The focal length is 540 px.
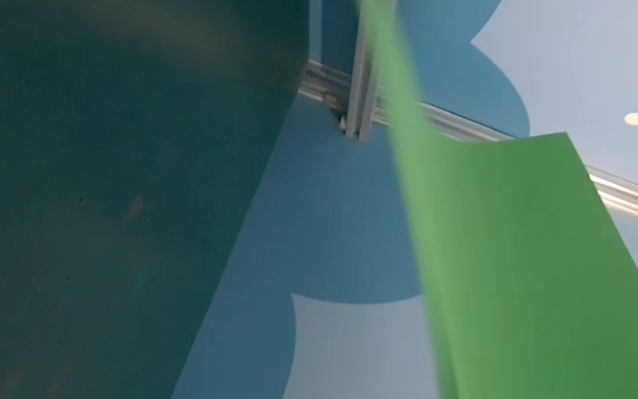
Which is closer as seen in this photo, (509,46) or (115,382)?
(115,382)

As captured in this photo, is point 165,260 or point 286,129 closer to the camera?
point 165,260

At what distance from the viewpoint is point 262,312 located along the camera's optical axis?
25.90 inches

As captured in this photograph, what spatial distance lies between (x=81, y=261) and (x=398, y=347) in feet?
1.377

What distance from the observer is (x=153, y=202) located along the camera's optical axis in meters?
0.395

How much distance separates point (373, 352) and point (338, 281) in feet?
0.285

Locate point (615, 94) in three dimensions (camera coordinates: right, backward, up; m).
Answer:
(0.340, -0.558, 0.111)

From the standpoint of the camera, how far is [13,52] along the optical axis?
22.3 cm

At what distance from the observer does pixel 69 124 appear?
0.890ft

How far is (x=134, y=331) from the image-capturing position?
0.452 metres

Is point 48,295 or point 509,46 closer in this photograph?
point 48,295

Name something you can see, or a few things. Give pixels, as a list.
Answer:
- sheet (560, 356)

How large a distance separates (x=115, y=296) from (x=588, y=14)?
0.438 meters

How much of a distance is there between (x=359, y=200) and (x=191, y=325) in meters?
0.218

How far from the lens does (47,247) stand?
295 millimetres

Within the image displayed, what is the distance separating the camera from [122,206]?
35.2cm

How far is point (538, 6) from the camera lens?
487 mm

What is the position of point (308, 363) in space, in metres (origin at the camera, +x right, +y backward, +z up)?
(-0.001, -0.653, -0.168)
